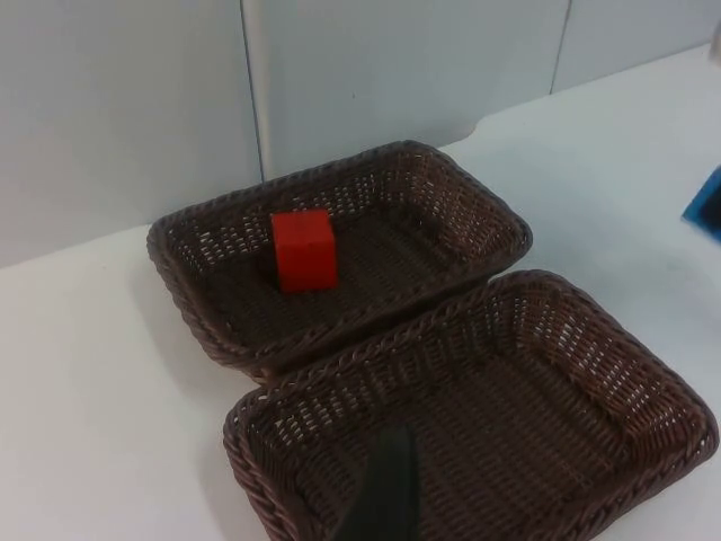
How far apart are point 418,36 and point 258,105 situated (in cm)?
18.5

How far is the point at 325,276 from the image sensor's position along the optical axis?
1.945 feet

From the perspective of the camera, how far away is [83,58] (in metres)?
0.562

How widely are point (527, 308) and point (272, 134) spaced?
318mm

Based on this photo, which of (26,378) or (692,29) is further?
(692,29)

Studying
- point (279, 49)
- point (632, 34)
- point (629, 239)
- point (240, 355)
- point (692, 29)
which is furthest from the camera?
point (692, 29)

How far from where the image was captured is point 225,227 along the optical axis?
2.015ft

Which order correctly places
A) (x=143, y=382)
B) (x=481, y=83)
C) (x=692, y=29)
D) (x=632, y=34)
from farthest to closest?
1. (x=692, y=29)
2. (x=632, y=34)
3. (x=481, y=83)
4. (x=143, y=382)

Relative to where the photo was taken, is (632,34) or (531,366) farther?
(632,34)

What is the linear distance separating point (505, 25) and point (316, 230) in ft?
1.191

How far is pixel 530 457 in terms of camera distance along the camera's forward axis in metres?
0.494

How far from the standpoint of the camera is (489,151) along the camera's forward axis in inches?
31.29

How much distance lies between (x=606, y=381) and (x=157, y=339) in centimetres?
36.3

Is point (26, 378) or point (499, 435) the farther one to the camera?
point (26, 378)

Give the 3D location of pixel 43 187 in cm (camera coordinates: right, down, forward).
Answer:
(-28.3, -8.5, 61.4)

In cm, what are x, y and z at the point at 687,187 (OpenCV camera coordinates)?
(34.5, -10.3, 74.7)

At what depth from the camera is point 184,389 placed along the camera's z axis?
0.549 meters

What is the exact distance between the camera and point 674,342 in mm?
590

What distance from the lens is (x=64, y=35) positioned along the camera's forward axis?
0.544 m

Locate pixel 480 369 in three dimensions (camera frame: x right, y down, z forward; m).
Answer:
(0.092, 0.068, 0.550)

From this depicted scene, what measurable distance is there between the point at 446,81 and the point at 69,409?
0.515m

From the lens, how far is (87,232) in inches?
26.19

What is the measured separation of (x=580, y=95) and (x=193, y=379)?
2.027 feet
